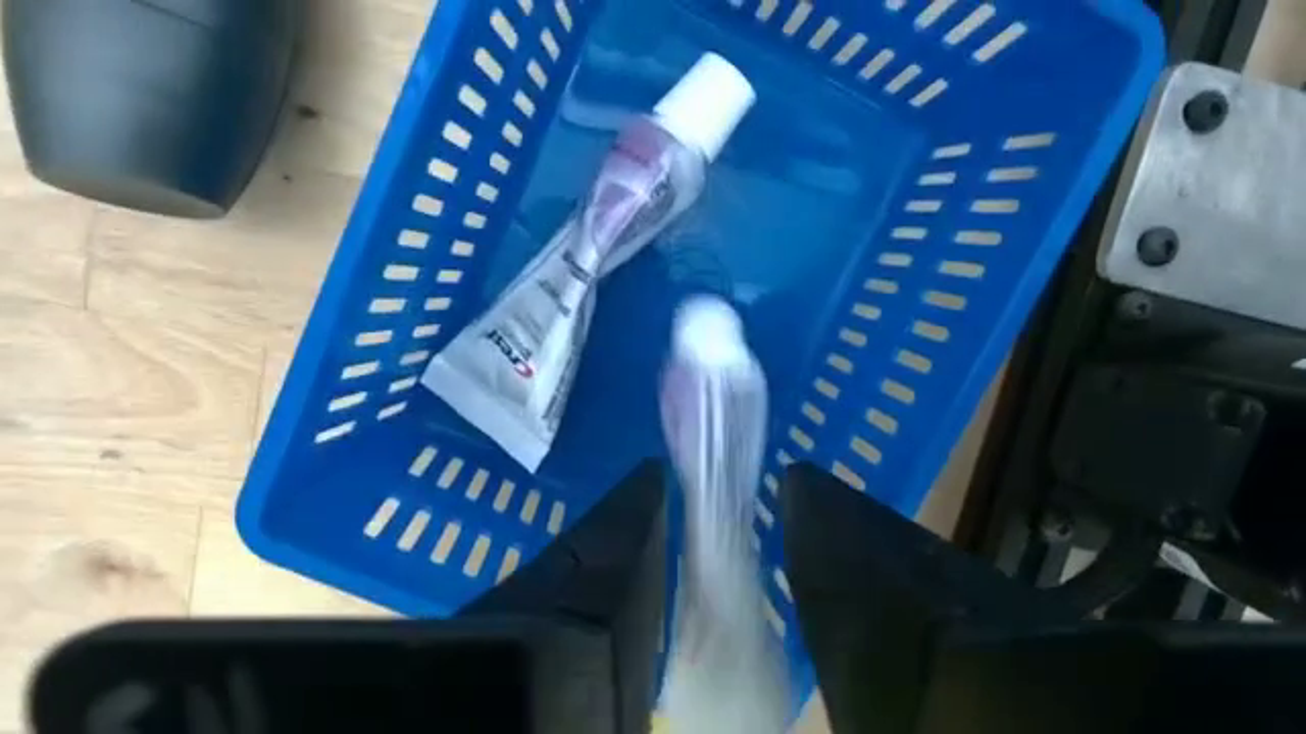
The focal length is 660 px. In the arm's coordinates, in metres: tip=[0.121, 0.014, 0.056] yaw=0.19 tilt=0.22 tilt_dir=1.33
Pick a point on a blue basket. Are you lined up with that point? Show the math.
Blue basket: at (368, 368)
Spot straight below the gripper: (671, 399)
Error right in the image ≈ -0.065 m
Error up in the image ≈ 0.015 m
Image right, in the arm's axes = (cos(yaw), sin(yaw)) = (cos(0.19), sin(0.19)) = (0.982, 0.189)
Image up, in the arm's axes = (-sin(yaw), cos(yaw)) = (-0.189, 0.982)
Move = error right × image right + error up × image up = -0.065 × (0.982, 0.189) + 0.015 × (-0.189, 0.982) = (-0.067, 0.002) m
New position = tip + move = (0.121, 0.014) + (-0.067, 0.002) = (0.054, 0.016) m
Distance to move = √((-0.067)² + 0.002²) = 0.067 m
Lined up (within 0.02 m)? 0.067 ≥ 0.02, so no
